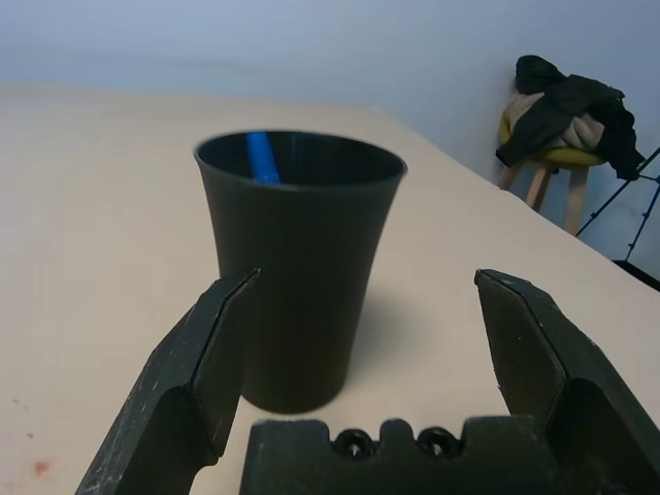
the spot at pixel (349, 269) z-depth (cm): 15.8
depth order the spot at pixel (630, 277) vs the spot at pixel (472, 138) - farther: spot at pixel (472, 138)
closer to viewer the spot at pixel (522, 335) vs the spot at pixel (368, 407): spot at pixel (522, 335)
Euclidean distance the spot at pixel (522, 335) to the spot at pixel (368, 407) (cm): 12.0
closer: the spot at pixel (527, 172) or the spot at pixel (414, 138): spot at pixel (414, 138)
